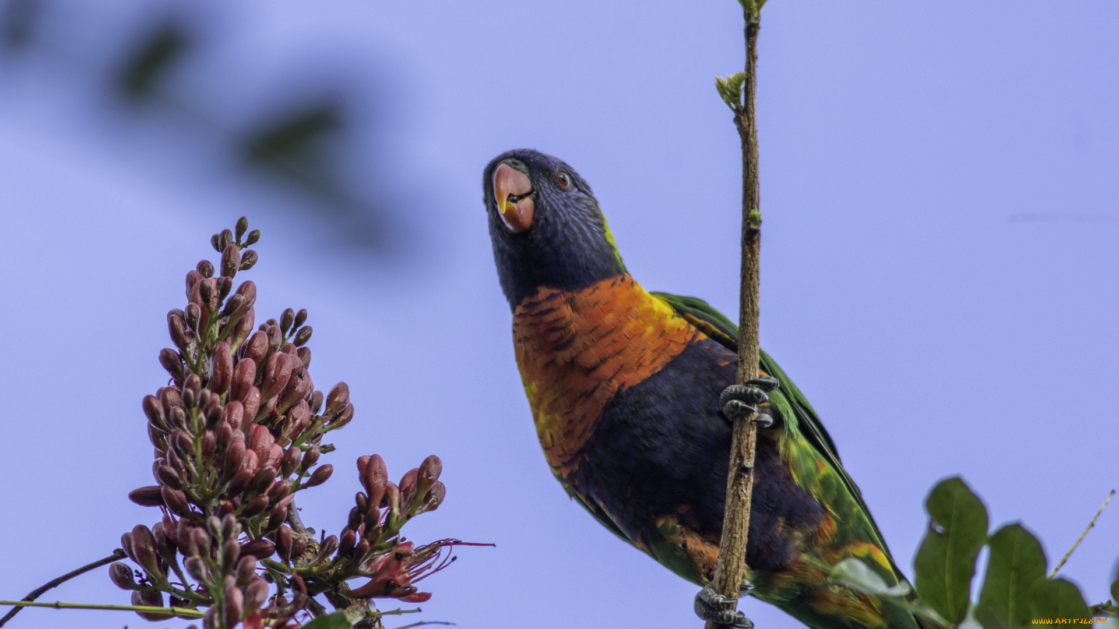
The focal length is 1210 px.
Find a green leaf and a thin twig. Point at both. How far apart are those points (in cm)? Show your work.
Green leaf: pixel (950, 548), depth ≈ 35.5 cm
Thin twig: pixel (1082, 535), depth ≈ 41.4 cm
Offset in the image plane ≈ 6.5 cm
Depth offset = 41.4 - 35.5 = 5.9 cm
Total distance = sqrt(offset in the image plane^2 + depth offset^2) = sqrt(6.5^2 + 5.9^2) = 8.8 cm
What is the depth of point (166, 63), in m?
0.246
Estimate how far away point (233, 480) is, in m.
0.399
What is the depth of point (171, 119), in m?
0.249
